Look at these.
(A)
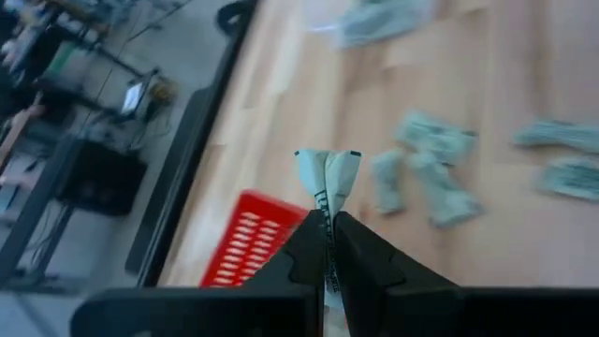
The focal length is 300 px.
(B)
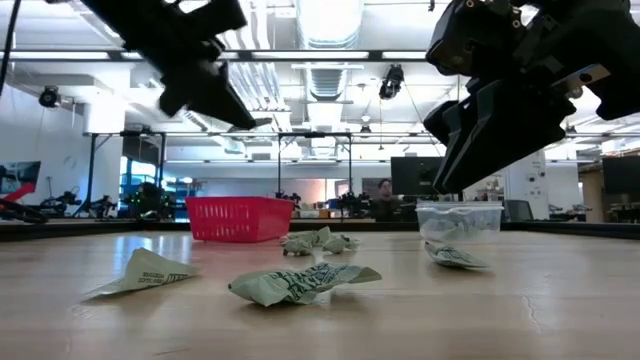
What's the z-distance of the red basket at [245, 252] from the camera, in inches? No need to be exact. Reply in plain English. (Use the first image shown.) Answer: 11 inches.
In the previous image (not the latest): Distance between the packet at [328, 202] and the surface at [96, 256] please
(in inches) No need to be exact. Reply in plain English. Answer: That's roughly 113 inches.
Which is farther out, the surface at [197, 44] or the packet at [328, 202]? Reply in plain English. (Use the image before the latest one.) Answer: That would be the surface at [197, 44].
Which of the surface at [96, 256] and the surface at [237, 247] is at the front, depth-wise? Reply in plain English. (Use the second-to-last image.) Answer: It looks like the surface at [237, 247] is nearer.
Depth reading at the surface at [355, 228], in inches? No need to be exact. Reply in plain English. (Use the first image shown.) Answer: Looks like 4 inches.
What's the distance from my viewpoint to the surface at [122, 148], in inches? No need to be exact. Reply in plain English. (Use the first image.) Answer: 105 inches.
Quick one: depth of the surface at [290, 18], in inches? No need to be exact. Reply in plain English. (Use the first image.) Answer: 18 inches, roughly.
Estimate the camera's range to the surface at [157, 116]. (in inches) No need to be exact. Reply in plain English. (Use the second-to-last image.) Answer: About 105 inches from the camera.
